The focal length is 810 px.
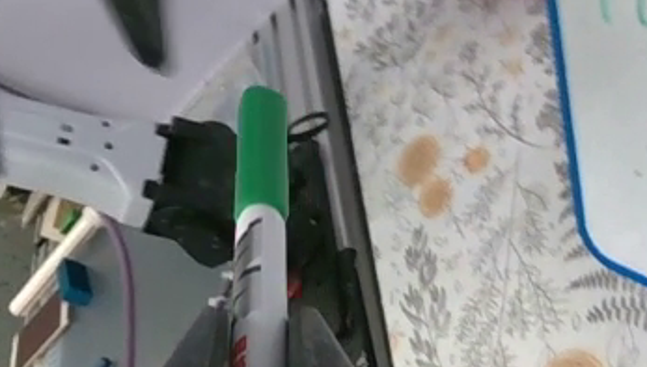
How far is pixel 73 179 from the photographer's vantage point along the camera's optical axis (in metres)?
0.532

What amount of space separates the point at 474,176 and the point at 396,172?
7.7 centimetres

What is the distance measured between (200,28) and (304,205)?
0.302 metres

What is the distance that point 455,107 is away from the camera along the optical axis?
58.4cm

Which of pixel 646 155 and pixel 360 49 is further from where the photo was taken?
pixel 360 49

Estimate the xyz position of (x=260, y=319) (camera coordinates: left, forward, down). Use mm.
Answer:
(11, 138, 23)

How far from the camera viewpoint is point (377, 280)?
58.7 cm

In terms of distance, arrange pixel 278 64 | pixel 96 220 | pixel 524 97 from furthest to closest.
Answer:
pixel 96 220 → pixel 278 64 → pixel 524 97

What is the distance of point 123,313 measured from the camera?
85.0 centimetres

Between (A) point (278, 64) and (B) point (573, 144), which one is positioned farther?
(A) point (278, 64)

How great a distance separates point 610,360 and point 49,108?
0.378 m

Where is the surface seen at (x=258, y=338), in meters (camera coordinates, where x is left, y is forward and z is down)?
(0.011, 0.133, 0.026)

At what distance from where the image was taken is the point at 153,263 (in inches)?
33.03

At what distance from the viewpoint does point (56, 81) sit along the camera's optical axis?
892 millimetres

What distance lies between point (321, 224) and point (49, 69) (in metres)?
0.417

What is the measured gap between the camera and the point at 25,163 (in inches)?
20.49

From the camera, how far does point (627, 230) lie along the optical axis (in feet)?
1.269

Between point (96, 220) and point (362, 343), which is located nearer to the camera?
point (362, 343)

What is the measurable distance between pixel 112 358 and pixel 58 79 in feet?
1.037

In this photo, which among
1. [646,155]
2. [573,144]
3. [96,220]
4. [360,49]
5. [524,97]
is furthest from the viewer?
[96,220]

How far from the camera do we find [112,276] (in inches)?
35.46

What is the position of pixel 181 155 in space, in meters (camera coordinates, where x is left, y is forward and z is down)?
(0.099, 0.559, -0.019)

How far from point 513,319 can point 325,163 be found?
0.818 feet
